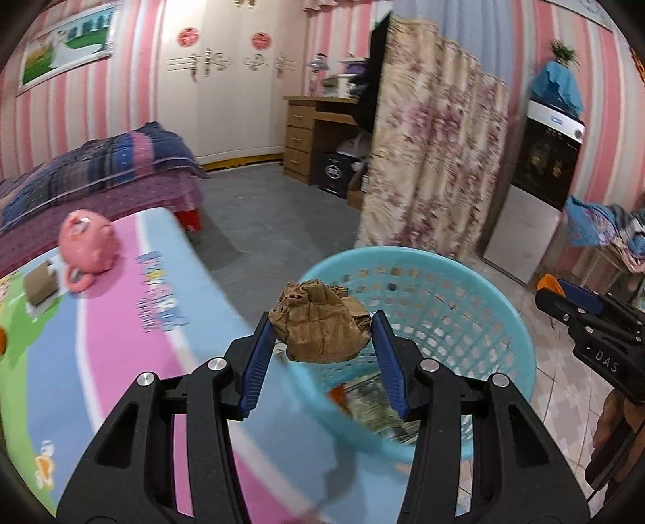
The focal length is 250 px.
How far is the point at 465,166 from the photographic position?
0.82 metres

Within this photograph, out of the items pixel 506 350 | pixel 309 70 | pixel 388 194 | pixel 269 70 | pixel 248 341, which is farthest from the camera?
pixel 309 70

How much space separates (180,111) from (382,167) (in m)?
2.07

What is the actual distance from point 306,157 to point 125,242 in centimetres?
181.3

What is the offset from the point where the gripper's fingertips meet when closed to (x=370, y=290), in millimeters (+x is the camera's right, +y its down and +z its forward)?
(62, 8, 186)

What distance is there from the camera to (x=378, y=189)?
0.68 m

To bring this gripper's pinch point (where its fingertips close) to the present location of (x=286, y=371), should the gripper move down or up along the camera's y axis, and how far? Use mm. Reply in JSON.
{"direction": "down", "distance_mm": 55}

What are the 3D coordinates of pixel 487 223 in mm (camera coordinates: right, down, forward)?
(992, -201, 1252)

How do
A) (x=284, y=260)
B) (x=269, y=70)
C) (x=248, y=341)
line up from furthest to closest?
(x=269, y=70) → (x=284, y=260) → (x=248, y=341)

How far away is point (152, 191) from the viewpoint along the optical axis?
80.6 centimetres

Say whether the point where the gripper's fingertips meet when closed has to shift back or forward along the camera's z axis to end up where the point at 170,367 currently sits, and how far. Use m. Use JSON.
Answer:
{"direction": "forward", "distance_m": 0.026}

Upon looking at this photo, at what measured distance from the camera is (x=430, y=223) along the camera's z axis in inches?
33.42

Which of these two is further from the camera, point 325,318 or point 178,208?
point 178,208

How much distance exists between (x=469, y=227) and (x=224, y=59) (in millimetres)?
2441

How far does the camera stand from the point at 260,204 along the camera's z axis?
1630mm

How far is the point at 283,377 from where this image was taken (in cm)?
17.2

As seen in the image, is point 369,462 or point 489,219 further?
point 489,219

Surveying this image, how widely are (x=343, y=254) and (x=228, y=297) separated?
752 millimetres

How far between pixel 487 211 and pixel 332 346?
1285 millimetres

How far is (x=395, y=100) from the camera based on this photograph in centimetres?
54.1

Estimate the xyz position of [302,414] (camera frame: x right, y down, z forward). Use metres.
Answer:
(-0.014, 0.108, 0.145)

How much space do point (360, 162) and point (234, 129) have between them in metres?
1.38

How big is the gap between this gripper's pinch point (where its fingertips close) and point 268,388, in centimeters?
7.9

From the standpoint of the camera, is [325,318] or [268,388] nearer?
[325,318]

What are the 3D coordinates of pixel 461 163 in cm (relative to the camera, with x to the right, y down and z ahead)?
(50.5, -33.7, 76.0)

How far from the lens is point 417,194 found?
29.39 inches

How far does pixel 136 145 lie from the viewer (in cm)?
77.1
